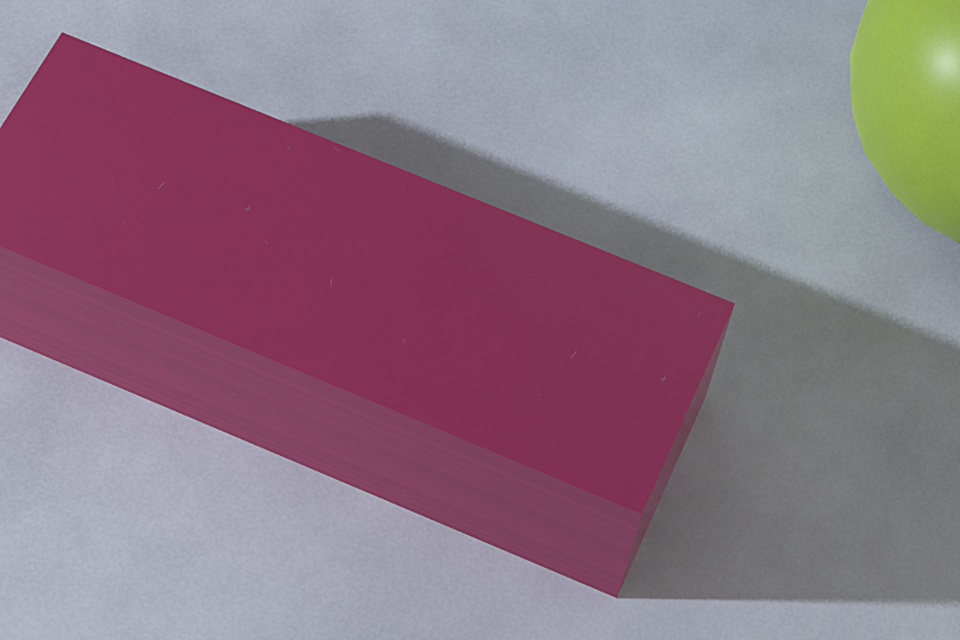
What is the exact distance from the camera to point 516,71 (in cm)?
53.6

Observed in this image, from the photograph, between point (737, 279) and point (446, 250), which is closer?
point (446, 250)

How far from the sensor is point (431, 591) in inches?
18.77

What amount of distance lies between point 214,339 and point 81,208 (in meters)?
0.036

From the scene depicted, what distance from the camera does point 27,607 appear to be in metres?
0.469

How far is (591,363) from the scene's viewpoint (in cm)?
46.1

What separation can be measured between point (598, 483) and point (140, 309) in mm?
88

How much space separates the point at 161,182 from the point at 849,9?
16.3cm

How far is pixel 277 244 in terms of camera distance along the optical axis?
0.469 metres

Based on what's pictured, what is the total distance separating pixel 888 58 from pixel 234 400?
139 mm

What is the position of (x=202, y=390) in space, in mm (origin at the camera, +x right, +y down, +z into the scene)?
(-52, 13, 479)

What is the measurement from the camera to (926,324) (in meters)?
0.513

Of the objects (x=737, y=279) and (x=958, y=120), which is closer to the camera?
(x=958, y=120)

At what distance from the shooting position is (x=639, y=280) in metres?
0.471

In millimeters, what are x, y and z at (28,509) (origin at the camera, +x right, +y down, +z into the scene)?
(-84, 35, 479)

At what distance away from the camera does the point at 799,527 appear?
48.9cm

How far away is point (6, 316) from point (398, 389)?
8.3 centimetres

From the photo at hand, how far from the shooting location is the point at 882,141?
19.47 inches

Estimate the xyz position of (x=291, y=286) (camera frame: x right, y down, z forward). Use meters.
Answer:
(-0.034, -0.006, 0.465)

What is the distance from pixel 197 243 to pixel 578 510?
84mm
